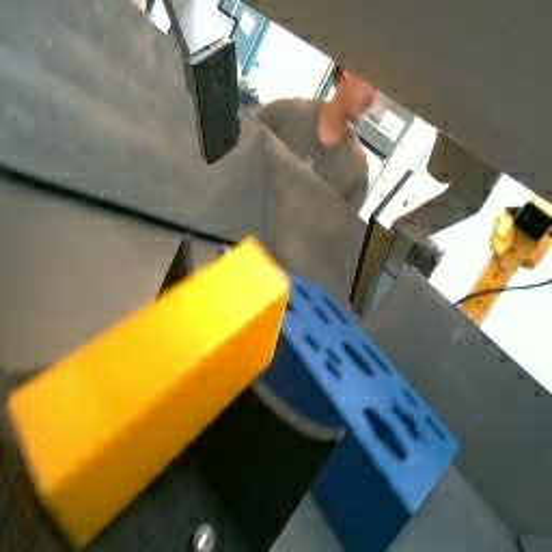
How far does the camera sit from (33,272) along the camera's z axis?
0.713 ft

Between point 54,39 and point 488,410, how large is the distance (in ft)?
2.075

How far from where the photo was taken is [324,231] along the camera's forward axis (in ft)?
2.030

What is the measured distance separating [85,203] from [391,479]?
0.319 metres

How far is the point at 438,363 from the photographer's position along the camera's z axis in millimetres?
518

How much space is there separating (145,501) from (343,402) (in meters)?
0.152

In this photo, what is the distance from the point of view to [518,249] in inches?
20.98

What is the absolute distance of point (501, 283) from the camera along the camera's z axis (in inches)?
21.51

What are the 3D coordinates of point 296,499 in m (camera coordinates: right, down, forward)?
(0.013, 0.080, 0.159)

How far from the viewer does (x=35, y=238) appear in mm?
243

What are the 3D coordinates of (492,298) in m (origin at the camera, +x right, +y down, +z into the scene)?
(0.368, 0.028, 0.550)

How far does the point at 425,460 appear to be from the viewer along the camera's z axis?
0.281m

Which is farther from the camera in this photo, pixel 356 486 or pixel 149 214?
pixel 149 214

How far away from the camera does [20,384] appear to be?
0.499ft

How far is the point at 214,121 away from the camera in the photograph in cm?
15.5

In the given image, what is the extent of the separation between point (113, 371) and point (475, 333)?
0.543m

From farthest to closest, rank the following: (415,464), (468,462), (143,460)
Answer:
1. (468,462)
2. (415,464)
3. (143,460)

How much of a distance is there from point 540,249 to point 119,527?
2.087 ft

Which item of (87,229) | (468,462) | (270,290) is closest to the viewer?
(270,290)

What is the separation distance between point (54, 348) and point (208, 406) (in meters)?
0.105

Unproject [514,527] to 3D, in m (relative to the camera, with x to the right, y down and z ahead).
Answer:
(0.330, 0.255, 0.451)

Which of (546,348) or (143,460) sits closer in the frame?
(143,460)

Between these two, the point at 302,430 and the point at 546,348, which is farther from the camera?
the point at 546,348
